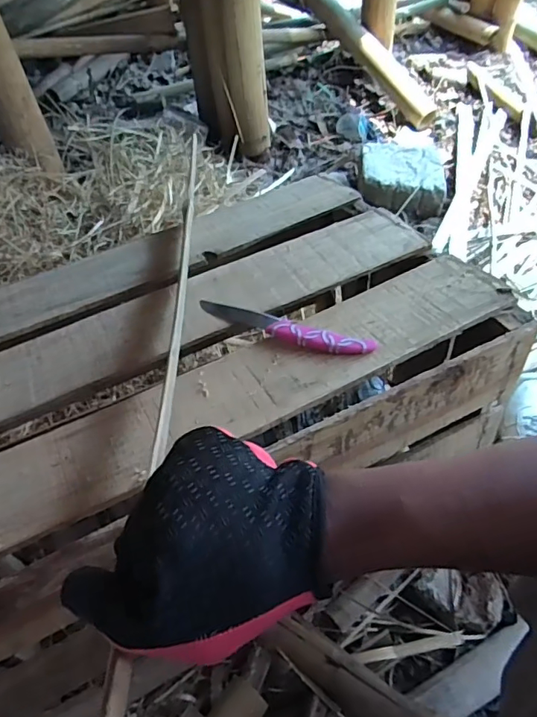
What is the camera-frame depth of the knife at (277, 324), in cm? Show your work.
Opposite edges: (200, 307), (373, 351)
Physical size across the line of sight ≈ 16.8 cm
Size in pixels = √((373 − 200)² + (351 − 307)²) = 179 px
Focal length ≈ 510 px
Distance = focal length × physical size ÷ size in pixels = 510 × 16.8 ÷ 179 = 47.9 cm
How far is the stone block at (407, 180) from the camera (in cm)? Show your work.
Opposite edges: (357, 180), (446, 180)
Physical size across the line of sight ≈ 21.7 cm
Size in pixels = 446 − 357 = 89 px
Distance = focal length × physical size ÷ size in pixels = 510 × 21.7 ÷ 89 = 124.3 cm
